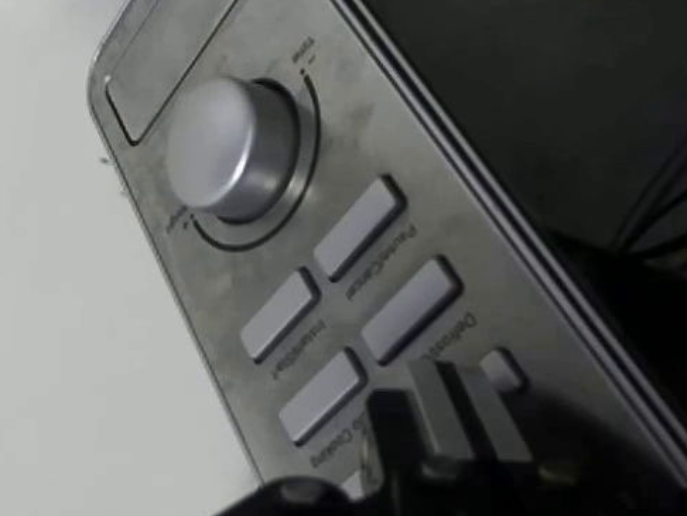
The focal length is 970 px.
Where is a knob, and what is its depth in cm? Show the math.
Pixel: (229, 150)
Edge pixels: (223, 223), (241, 80)
Apparent span = √((241 − 223)² + (223 − 80)²) = 144 px
True span ≈ 3.1 cm
Distance = focal length × true span ÷ apparent span = 970 × 3.1 ÷ 144 = 20.9 cm
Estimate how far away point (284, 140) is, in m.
0.207
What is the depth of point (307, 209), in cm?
20.5
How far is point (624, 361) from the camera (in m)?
0.154
